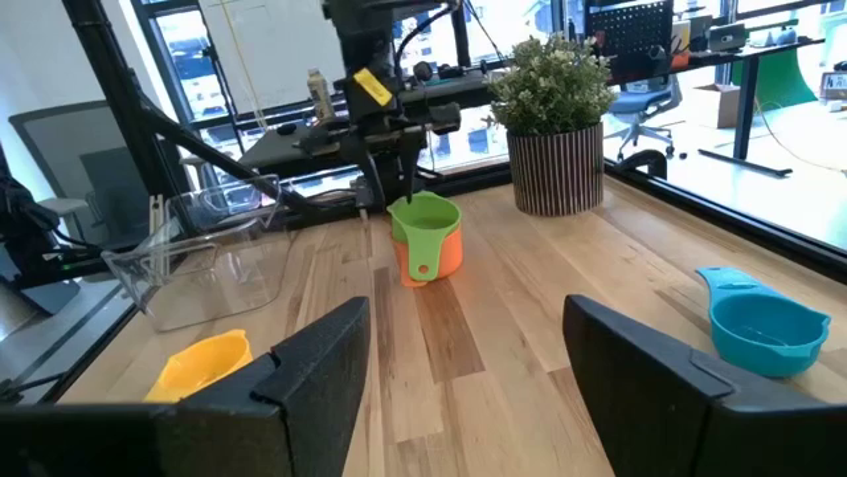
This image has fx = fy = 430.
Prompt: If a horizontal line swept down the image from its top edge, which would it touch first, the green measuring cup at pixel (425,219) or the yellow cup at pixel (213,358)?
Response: the green measuring cup

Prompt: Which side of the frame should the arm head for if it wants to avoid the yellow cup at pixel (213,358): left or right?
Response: right

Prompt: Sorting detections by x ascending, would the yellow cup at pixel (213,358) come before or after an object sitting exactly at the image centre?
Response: before

